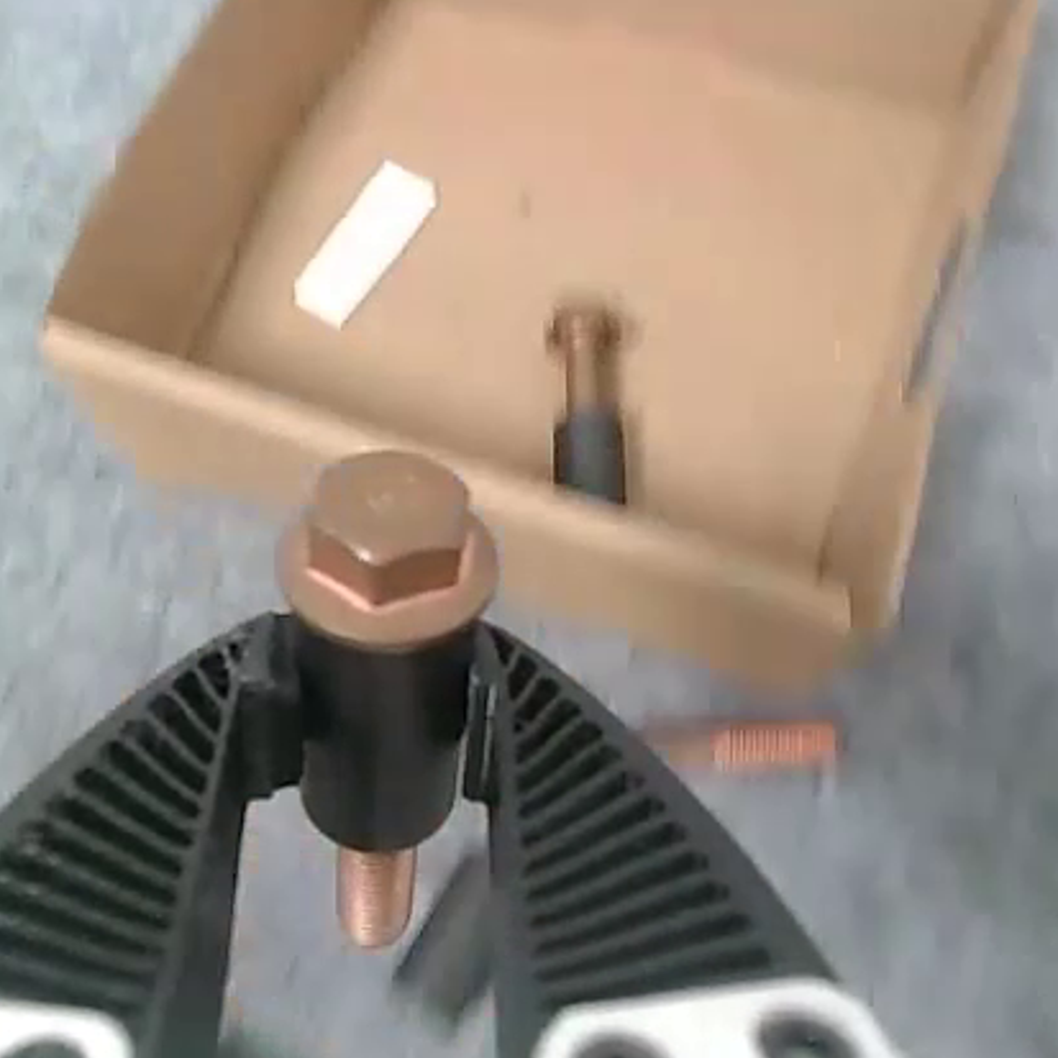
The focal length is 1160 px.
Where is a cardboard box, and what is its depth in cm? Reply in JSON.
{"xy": [731, 575], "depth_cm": 21.8}
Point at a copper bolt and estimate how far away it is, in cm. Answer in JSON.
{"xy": [385, 554], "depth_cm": 10.1}
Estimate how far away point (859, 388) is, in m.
0.306
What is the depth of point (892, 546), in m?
0.225
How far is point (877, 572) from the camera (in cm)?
22.7
